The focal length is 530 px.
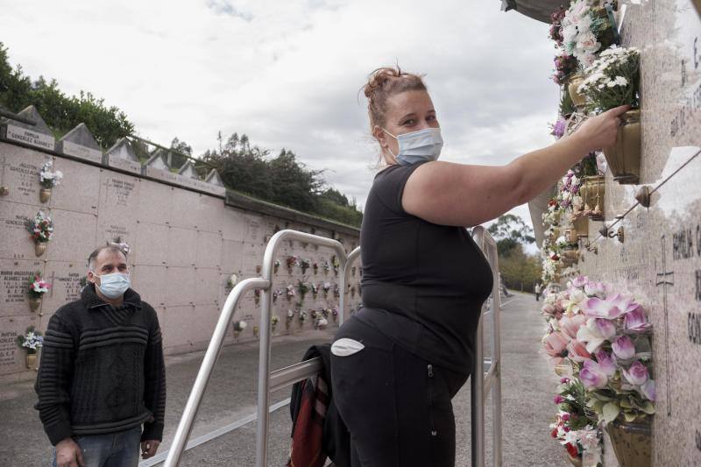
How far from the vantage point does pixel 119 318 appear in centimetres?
304

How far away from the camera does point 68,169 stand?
26.7 feet

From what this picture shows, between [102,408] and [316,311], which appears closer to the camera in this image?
[102,408]

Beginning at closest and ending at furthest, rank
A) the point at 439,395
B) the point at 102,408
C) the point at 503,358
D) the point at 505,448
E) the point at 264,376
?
the point at 439,395, the point at 264,376, the point at 102,408, the point at 505,448, the point at 503,358

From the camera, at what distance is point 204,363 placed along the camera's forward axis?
137cm

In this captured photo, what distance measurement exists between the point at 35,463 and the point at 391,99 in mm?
4127

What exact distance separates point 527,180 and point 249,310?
449 inches

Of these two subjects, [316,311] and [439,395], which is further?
[316,311]

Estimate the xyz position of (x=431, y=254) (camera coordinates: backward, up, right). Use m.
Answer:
(-1.37, -0.05, 0.21)

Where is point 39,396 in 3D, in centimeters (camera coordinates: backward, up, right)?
(-272, -83, -158)

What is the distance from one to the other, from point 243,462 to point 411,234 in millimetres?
3468

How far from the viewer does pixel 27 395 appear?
629cm

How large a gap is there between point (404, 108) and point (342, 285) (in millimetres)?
1006

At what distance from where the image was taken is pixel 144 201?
377 inches

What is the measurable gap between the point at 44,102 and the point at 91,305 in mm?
18810

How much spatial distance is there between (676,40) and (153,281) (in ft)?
31.0

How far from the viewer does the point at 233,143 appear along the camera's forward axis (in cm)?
2317

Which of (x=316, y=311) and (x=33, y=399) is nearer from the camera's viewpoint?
(x=33, y=399)

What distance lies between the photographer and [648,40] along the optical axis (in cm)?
189

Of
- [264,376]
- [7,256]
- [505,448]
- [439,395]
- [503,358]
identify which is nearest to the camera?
[439,395]

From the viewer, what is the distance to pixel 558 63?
12.1 feet

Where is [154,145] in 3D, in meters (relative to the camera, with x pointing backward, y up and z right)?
(-10.98, 1.82, -4.03)

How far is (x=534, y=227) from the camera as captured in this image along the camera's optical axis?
9883mm
